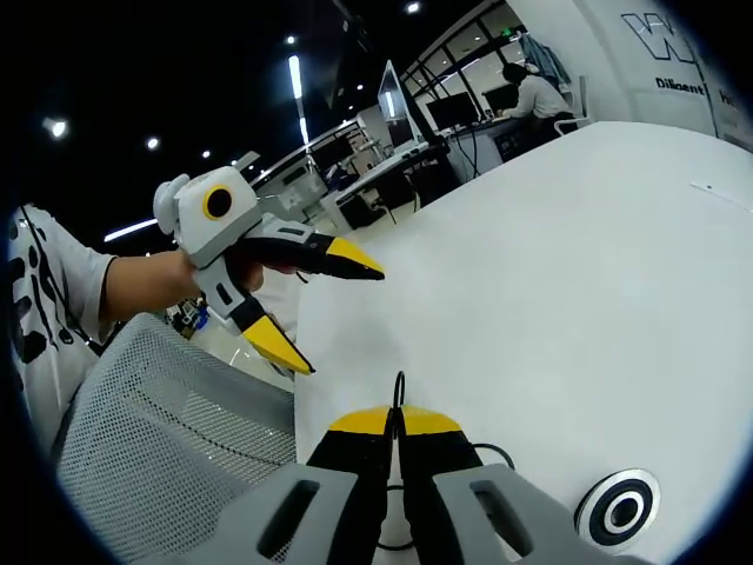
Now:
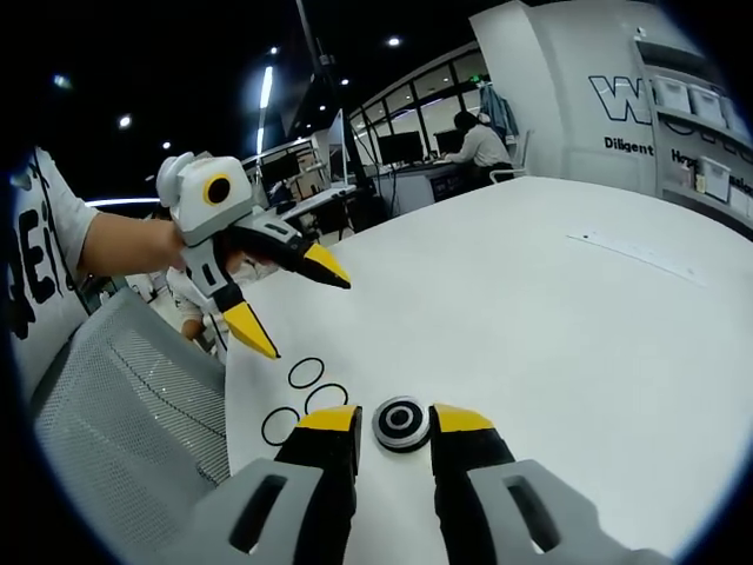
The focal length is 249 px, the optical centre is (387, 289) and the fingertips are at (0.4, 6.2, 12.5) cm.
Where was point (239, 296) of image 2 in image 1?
[259, 310]
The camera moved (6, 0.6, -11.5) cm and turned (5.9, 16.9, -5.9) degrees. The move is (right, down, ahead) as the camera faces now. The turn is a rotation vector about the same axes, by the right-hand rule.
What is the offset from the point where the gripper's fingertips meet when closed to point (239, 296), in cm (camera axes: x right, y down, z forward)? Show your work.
In image 1: (259, 310)
Lens distortion: too large to triangulate
Depth ≈ 16.5 cm
Right of the camera ≈ -11.2 cm
Down from the camera ≈ 0.5 cm
Offset = (right, down, depth) - fingertips = (-11.2, 0.5, 16.5) - (0.4, 6.2, 12.5) = (-11.6, -5.7, 4.0) cm
Would closing now pinch that exact spot? no
